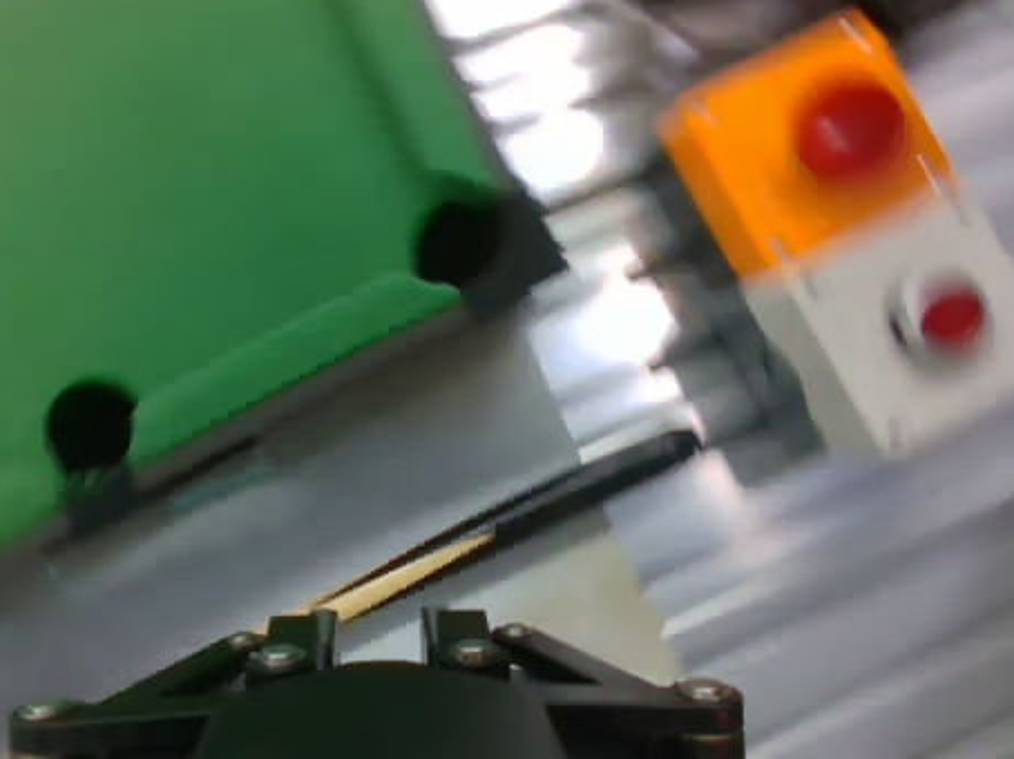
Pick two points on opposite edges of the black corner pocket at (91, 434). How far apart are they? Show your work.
Actual span ≈ 3.2 cm
Endpoints: (91, 380), (91, 469)
Span in the image = 469 − 380 = 89 px
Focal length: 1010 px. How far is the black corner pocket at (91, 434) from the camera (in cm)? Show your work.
Distance = focal length × actual span ÷ span in the image = 1010 × 3.2 ÷ 89 = 36.3 cm
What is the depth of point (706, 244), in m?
0.42
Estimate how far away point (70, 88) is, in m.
0.37
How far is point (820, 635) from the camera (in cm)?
41.5
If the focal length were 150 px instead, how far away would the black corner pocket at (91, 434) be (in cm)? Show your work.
Distance = focal length × actual span ÷ span in the image = 150 × 3.2 ÷ 89 = 5.4 cm
